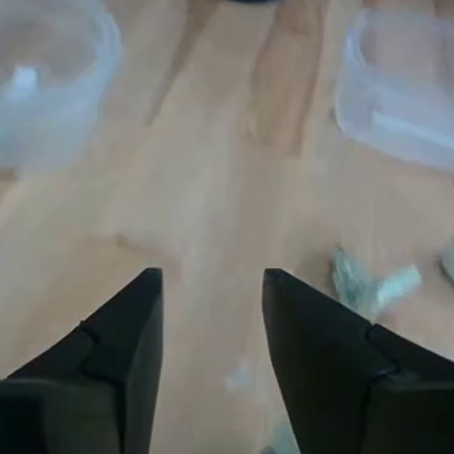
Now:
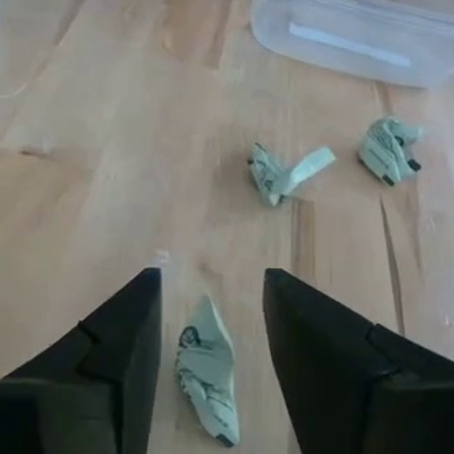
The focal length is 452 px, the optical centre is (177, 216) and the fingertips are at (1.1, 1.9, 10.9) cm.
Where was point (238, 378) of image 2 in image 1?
out of view
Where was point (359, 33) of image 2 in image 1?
[446, 126]
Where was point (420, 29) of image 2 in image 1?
out of view
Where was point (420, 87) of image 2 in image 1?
out of view
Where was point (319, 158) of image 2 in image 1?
[405, 276]
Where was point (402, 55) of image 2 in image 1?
out of view
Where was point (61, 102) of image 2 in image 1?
[151, 188]
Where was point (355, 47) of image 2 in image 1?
[441, 140]
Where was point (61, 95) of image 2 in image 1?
[151, 181]
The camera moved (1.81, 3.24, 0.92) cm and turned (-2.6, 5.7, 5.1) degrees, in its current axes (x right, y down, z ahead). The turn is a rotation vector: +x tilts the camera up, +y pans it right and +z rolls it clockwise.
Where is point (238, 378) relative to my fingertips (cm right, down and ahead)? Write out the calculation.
Same point in image 1: out of view, so can't triangulate
Depth by eye ≈ 15.1 cm
Right of the camera = (x - centre x) × depth / focal length = (238 - 177) × 15.1 / 452 = 2.0 cm
Down from the camera = (y - centre y) × depth / focal length = (378 - 216) × 15.1 / 452 = 5.4 cm
From the fingertips = (right, down, depth) - fingertips = (2.0, 5.4, 15.1) - (1.1, 1.9, 10.9) = (0.9, 3.5, 4.2) cm
Between the fingers? no
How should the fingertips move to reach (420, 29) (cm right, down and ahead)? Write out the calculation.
Same point in image 1: out of view, so can't triangulate
Depth by eye ≈ 25.0 cm
Right of the camera ≈ 13.6 cm
Down from the camera ≈ -10.5 cm
From the fingertips = (right, down, depth) - fingertips = (13.6, -10.5, 25.0) - (1.1, 1.9, 10.9) = (12.5, -12.4, 14.1) cm
Between the fingers? no
